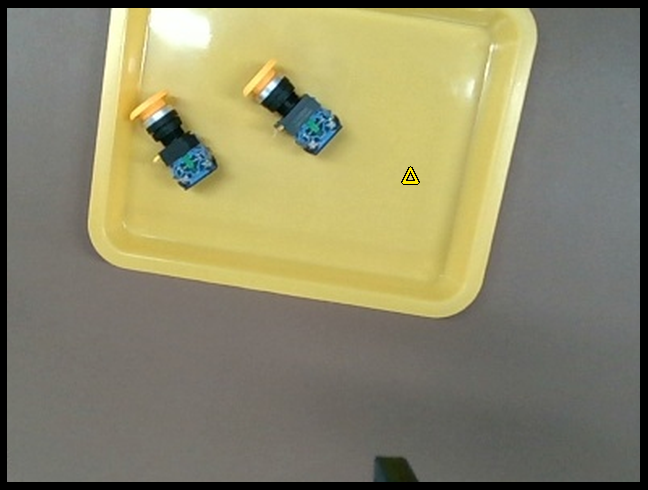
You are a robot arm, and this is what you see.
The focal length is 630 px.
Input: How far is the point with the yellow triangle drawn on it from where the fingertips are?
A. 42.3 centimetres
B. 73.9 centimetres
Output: A
